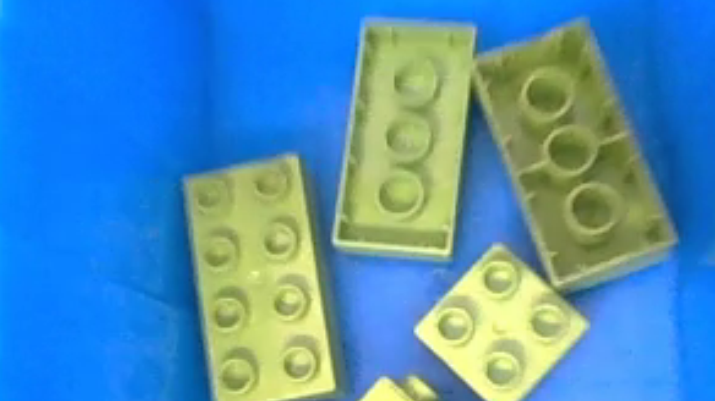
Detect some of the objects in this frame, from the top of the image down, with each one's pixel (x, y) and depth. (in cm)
- olive green toy brick: [400, 179], 25.6 cm
- olive green toy brick: [593, 211], 24.8 cm

